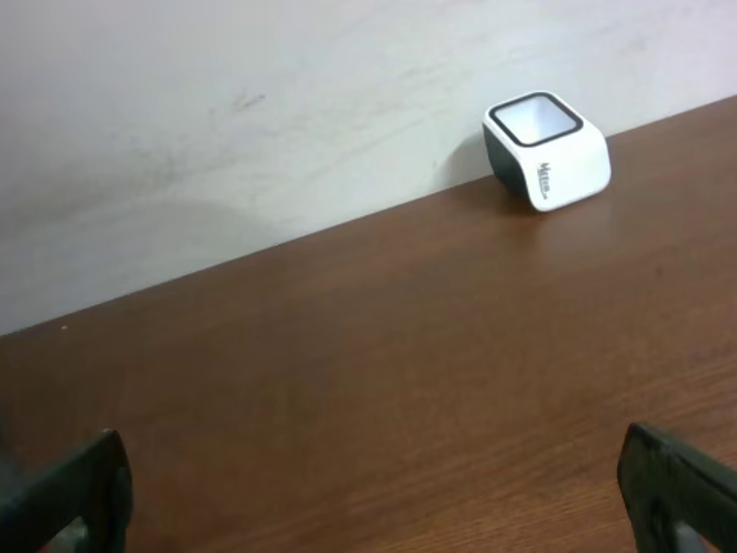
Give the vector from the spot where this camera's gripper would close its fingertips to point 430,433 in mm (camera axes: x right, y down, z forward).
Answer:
(37, 63, 212)

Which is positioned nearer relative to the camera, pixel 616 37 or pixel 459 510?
pixel 459 510

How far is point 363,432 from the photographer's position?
1.066 feet

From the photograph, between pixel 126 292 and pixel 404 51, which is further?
pixel 126 292

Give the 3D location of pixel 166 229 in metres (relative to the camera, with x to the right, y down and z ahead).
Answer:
(-0.248, -0.057, 0.616)

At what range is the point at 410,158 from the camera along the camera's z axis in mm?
605

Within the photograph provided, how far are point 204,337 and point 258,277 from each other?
0.105 m

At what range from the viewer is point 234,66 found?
53.7 centimetres

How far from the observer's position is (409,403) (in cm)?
33.4

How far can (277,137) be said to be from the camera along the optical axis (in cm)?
57.7

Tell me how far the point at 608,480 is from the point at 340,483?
5.82 inches

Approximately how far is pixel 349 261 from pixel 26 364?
1.240ft

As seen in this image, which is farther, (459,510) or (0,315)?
(0,315)

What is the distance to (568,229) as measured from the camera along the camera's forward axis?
0.460 meters

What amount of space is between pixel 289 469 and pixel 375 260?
0.827 feet

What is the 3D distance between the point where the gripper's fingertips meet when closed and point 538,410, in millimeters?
231

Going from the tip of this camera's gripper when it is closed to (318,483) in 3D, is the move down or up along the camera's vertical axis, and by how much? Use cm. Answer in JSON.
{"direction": "down", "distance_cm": 9.1}

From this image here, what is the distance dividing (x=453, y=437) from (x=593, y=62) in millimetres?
486

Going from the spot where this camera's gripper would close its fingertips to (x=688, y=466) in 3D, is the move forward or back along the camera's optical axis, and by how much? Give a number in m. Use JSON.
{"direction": "back", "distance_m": 0.019}

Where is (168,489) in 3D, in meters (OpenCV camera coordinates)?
(-0.134, 0.143, 0.334)

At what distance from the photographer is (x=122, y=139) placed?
561mm

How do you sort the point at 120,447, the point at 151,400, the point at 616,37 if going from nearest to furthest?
the point at 120,447 → the point at 151,400 → the point at 616,37

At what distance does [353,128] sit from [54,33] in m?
0.318

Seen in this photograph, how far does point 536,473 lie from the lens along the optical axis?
262mm

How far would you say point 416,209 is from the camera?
600 millimetres

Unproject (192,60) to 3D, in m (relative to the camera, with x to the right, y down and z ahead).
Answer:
(-0.186, -0.229, 0.531)

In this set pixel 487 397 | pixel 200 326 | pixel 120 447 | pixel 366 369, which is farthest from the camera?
pixel 200 326
